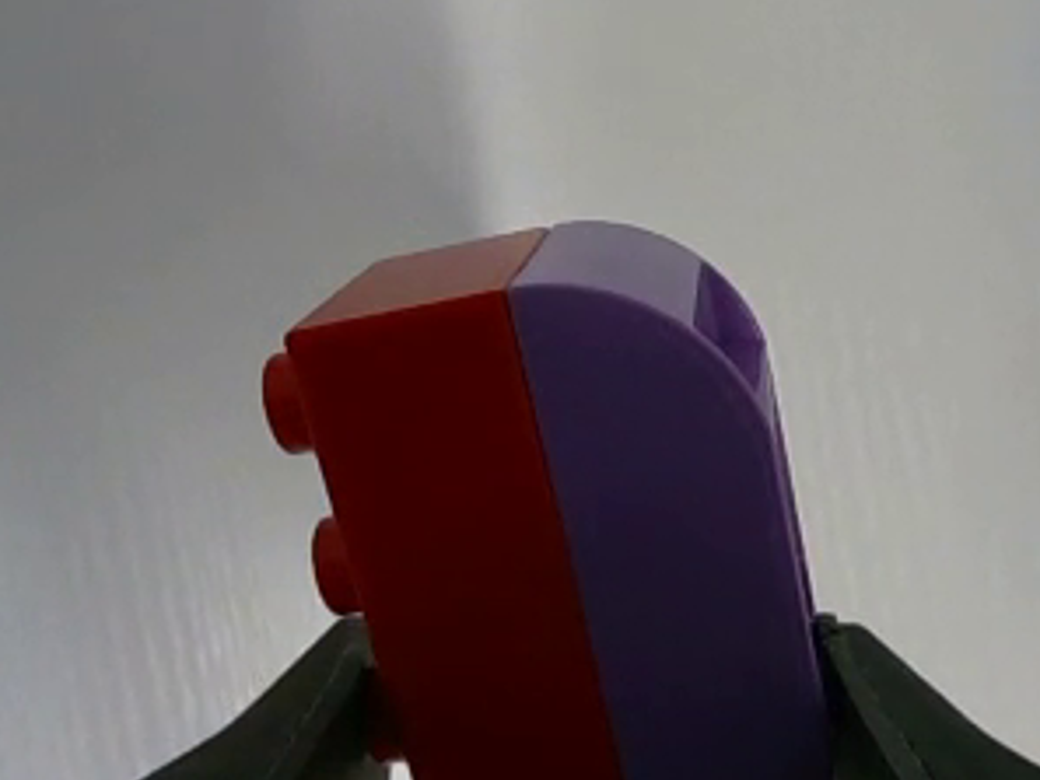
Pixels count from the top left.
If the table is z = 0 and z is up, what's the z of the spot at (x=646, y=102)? 0.000 m
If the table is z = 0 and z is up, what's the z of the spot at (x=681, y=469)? 0.164 m
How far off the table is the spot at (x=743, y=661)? 0.162 m
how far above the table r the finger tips 0.130 m
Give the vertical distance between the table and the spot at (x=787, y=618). 0.164 m
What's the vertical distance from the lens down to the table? 0.270 m
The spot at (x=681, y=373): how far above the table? 0.165 m
